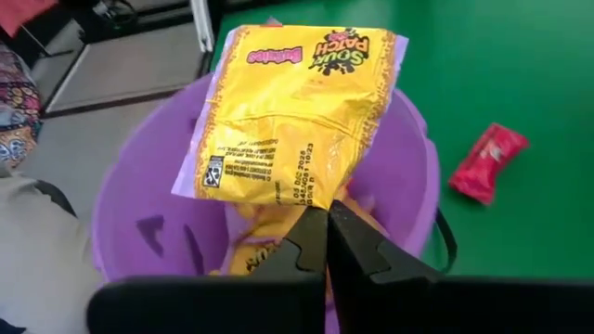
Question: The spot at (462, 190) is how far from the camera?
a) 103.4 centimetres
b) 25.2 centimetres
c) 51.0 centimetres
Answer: b

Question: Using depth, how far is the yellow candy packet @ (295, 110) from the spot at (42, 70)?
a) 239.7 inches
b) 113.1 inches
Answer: b

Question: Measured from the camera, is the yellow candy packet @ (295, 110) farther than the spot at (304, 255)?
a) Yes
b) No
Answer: a

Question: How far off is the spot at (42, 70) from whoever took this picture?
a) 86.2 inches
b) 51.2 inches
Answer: a

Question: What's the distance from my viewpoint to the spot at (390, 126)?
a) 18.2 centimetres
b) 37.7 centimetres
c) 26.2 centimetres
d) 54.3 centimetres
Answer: a

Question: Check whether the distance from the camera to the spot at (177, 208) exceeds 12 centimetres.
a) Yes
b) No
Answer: a

